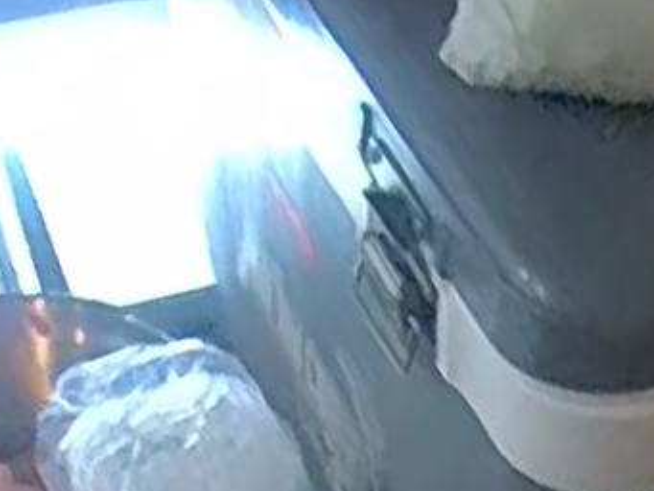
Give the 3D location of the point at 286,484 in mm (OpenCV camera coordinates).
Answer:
(-16, 93, 565)

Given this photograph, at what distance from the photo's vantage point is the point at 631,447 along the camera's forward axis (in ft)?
1.31

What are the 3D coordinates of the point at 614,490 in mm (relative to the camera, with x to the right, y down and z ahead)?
(81, 69, 405)

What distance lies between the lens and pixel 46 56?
3.803 ft

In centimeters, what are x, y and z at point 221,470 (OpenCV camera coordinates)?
(-4.1, 8.8, 56.9)

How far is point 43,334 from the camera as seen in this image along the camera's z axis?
791 millimetres

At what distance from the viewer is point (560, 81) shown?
42.1cm

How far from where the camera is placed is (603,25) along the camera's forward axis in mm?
416

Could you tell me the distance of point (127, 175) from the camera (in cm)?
131.9

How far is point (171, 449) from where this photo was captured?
568mm

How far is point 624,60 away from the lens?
0.42 metres

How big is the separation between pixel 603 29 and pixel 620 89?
19 millimetres

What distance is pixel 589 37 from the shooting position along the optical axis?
16.39 inches
